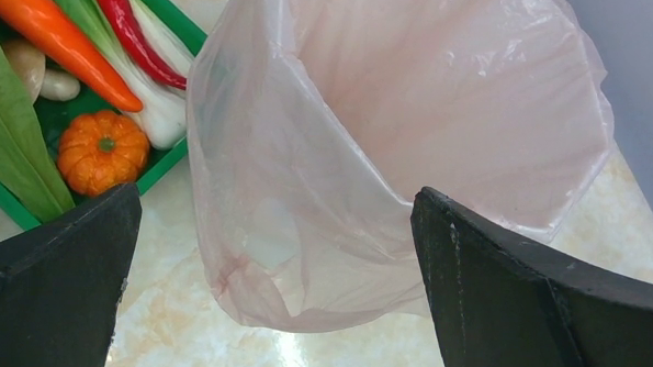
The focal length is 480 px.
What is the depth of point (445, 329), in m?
0.119
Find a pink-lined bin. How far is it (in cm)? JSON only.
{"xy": [392, 93], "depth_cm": 40.2}
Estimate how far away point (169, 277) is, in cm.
43.6
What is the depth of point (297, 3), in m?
0.293
